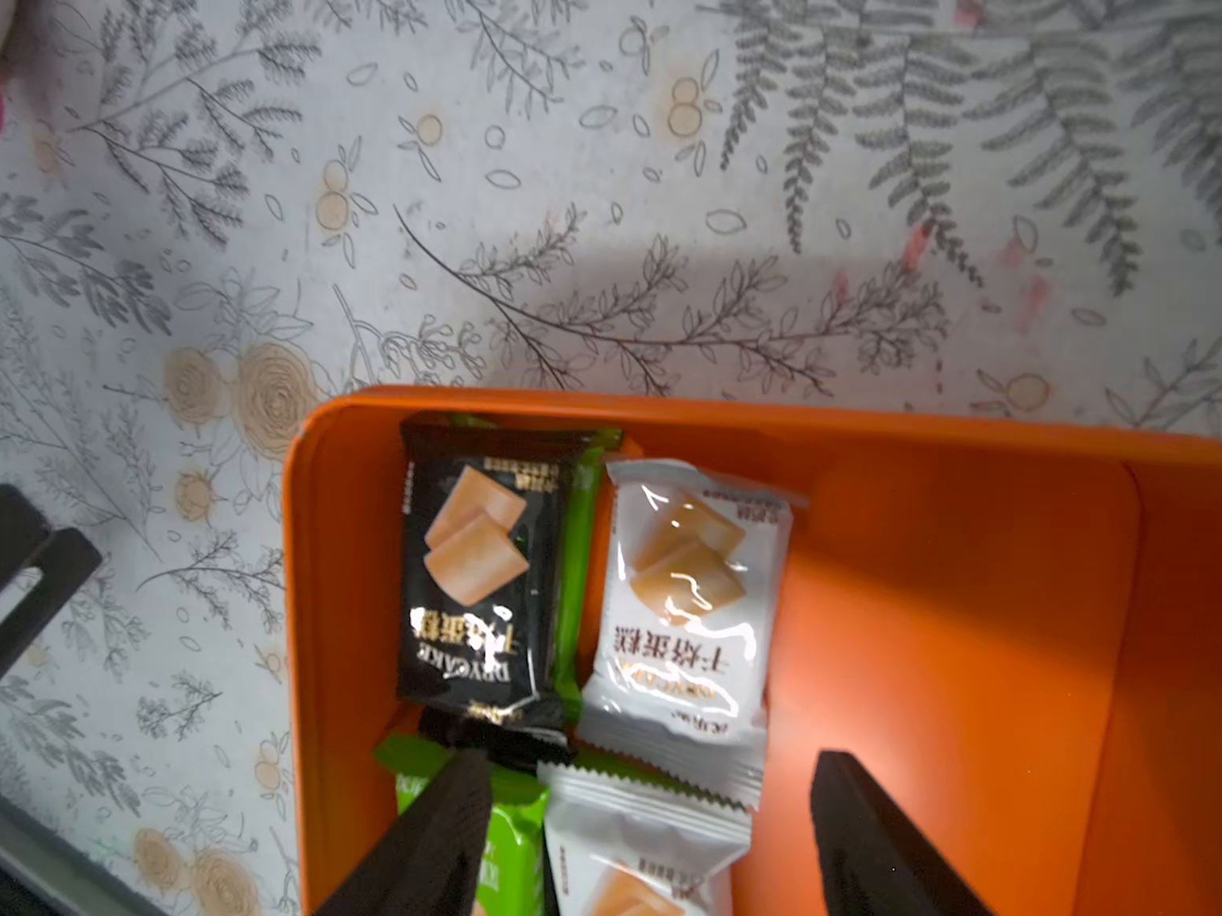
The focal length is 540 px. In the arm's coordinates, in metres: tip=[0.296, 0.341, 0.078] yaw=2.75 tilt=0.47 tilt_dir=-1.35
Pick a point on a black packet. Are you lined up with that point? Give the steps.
Black packet: at (477, 570)
Spot straight below the gripper: (700, 677)
Gap right in the image: about -0.055 m
Gap up in the image: about 0.025 m
Image right, in the arm's axes = (cos(yaw), sin(yaw)) = (cos(2.75), sin(2.75)) = (-0.924, 0.382)
Image up, in the arm's axes = (-sin(yaw), cos(yaw)) = (-0.382, -0.924)
Move = gap right * image right + gap up * image up = -0.055 * (-0.924, 0.382) + 0.025 * (-0.382, -0.924) = (0.041, -0.044) m
New position = tip + move = (0.296, 0.341) + (0.041, -0.044) = (0.337, 0.297) m
Length of the move = sqrt(0.041^2 + (-0.044)^2) = 0.060 m
Lined up (within 0.02 m)? 0.060 >= 0.02, so no
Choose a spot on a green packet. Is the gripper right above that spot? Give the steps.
Green packet: at (509, 859)
Spot straight below the gripper: (700, 677)
Gap right in the image: about -0.045 m
Gap up in the image: about -0.045 m
Image right, in the arm's axes = (cos(yaw), sin(yaw)) = (cos(2.75), sin(2.75)) = (-0.924, 0.382)
Image up, in the arm's axes = (-sin(yaw), cos(yaw)) = (-0.382, -0.924)
Move = gap right * image right + gap up * image up = -0.045 * (-0.924, 0.382) + (-0.045) * (-0.382, -0.924) = (0.059, 0.024) m
New position = tip + move = (0.296, 0.341) + (0.059, 0.024) = (0.355, 0.365) m
Length of the move = sqrt(0.059^2 + 0.024^2) = 0.064 m
Lined up (within 0.02 m)? 0.064 >= 0.02, so no
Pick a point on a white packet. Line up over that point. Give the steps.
White packet: at (690, 594)
Spot straight below the gripper: (700, 677)
Gap right in the image: about -0.002 m
Gap up in the image: about 0.021 m
Image right, in the arm's axes = (cos(yaw), sin(yaw)) = (cos(2.75), sin(2.75)) = (-0.924, 0.382)
Image up, in the arm's axes = (-sin(yaw), cos(yaw)) = (-0.382, -0.924)
Move = gap right * image right + gap up * image up = -0.002 * (-0.924, 0.382) + 0.021 * (-0.382, -0.924) = (-0.006, -0.020) m
New position = tip + move = (0.296, 0.341) + (-0.006, -0.020) = (0.290, 0.321) m
Length of the move = sqrt((-0.006)^2 + (-0.020)^2) = 0.021 m
Lined up to begin with (within 0.02 m)? 0.021 >= 0.02, so no
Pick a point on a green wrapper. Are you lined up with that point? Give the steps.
Green wrapper: at (578, 562)
Spot straight below the gripper: (700, 677)
Gap right in the image: about -0.034 m
Gap up in the image: about 0.025 m
Image right, in the arm's axes = (cos(yaw), sin(yaw)) = (cos(2.75), sin(2.75)) = (-0.924, 0.382)
Image up, in the arm's axes = (-sin(yaw), cos(yaw)) = (-0.382, -0.924)
Move = gap right * image right + gap up * image up = -0.034 * (-0.924, 0.382) + 0.025 * (-0.382, -0.924) = (0.022, -0.036) m
New position = tip + move = (0.296, 0.341) + (0.022, -0.036) = (0.318, 0.305) m
Length of the move = sqrt(0.022^2 + (-0.036)^2) = 0.042 m
Lined up (within 0.02 m)? 0.042 >= 0.02, so no
